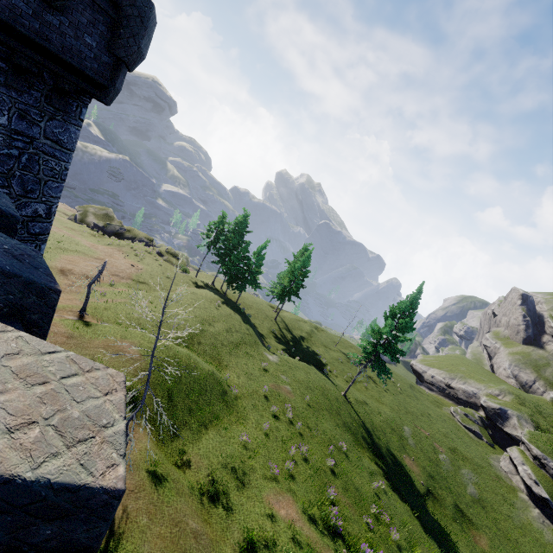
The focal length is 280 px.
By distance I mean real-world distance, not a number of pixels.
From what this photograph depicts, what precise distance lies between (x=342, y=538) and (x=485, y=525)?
2282 cm

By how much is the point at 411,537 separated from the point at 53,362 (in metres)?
25.6

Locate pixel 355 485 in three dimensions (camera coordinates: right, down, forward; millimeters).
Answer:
(5701, 15047, 19938)

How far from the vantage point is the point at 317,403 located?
87.8 feet

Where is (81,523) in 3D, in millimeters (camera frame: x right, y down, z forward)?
(-1481, 1875, 2102)

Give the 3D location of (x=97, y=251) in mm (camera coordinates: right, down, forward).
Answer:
(-25350, -3482, 39094)

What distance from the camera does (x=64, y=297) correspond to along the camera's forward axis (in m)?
22.5

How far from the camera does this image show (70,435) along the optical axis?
217 centimetres

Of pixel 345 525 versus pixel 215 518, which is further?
pixel 345 525

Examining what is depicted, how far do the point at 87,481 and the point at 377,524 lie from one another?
900 inches

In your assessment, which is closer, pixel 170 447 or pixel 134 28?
pixel 134 28

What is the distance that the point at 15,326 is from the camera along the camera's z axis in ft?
12.2

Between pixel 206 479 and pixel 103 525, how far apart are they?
572 inches

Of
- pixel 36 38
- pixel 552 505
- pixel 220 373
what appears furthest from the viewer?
pixel 552 505

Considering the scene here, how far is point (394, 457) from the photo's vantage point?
91.8 ft

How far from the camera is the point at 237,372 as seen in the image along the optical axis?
80.8 feet

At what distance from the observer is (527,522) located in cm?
2867

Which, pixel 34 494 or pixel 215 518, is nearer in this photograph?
pixel 34 494

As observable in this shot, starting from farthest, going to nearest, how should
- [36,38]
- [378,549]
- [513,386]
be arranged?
[513,386] → [378,549] → [36,38]

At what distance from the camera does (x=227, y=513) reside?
12.9 metres

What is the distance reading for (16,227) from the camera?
5.69 meters

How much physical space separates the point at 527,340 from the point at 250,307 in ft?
204

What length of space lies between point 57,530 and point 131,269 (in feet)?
130
